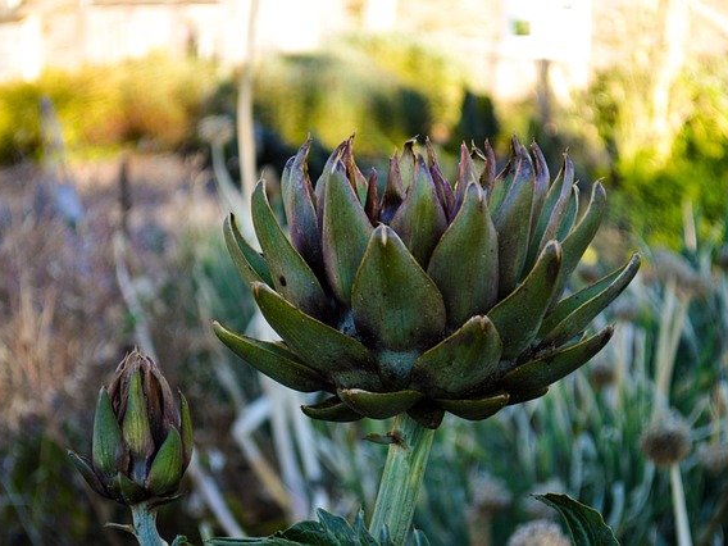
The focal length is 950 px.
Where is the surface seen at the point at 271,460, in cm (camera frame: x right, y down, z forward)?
(-23, 46, 234)

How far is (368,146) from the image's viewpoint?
25.9 ft

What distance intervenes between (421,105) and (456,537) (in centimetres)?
699

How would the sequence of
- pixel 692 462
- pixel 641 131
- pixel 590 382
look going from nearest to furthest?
pixel 692 462 → pixel 590 382 → pixel 641 131

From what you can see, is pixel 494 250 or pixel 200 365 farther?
pixel 200 365

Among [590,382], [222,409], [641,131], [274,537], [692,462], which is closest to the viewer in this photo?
[274,537]

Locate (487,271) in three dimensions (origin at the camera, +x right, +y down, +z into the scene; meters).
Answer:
(0.04, 0.00, 0.31)

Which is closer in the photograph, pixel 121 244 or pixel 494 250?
pixel 494 250

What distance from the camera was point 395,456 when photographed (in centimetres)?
32

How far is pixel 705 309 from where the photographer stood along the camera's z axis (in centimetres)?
191

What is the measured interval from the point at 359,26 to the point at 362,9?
806mm

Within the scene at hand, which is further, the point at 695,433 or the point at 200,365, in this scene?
the point at 200,365

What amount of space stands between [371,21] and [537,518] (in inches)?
414

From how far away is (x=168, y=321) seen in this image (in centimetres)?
235

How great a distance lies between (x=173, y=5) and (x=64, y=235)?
9145mm

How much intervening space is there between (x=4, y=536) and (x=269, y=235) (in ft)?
6.89

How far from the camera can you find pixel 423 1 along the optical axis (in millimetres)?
11387

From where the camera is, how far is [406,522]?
311 mm

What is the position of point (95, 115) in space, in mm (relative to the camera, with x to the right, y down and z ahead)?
(-2360, -1381, 8374)

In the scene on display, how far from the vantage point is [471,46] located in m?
9.79

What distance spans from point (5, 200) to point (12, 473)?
5.00 feet

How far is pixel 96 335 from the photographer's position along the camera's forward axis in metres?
2.15

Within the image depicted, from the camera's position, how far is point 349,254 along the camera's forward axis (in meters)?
0.32
